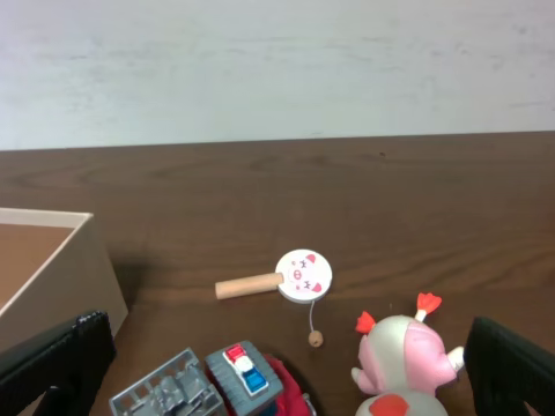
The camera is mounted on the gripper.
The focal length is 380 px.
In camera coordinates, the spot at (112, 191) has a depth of 49.1 centimetres.
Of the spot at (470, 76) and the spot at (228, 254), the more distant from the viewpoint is the spot at (470, 76).
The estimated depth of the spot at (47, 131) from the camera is 59.3 centimetres.
